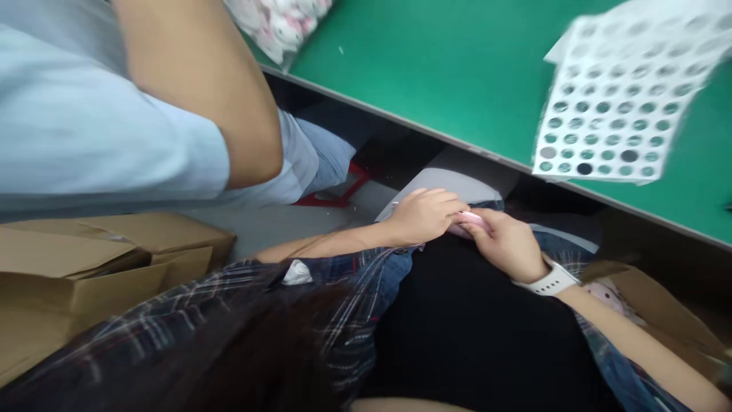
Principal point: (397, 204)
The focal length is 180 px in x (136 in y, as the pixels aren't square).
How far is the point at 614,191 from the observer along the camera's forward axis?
191 millimetres

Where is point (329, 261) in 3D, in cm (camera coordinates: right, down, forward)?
(-6.8, 7.5, 17.7)

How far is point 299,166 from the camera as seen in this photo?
35.8 cm

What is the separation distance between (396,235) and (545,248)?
349mm

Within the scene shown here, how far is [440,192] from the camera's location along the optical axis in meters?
0.251

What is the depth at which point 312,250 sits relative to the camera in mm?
238

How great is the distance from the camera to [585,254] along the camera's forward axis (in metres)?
0.367

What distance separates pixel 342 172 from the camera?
0.450 meters

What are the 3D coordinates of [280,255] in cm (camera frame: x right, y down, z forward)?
(-15.9, 9.2, 24.2)

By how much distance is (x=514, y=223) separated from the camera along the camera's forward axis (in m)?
0.224

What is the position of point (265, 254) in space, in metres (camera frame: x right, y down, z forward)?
(-0.184, 0.092, 0.248)

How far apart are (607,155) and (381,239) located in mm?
277

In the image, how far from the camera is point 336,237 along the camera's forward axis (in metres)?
0.256

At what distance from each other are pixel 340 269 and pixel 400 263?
5.6 cm

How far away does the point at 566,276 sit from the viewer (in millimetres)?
197
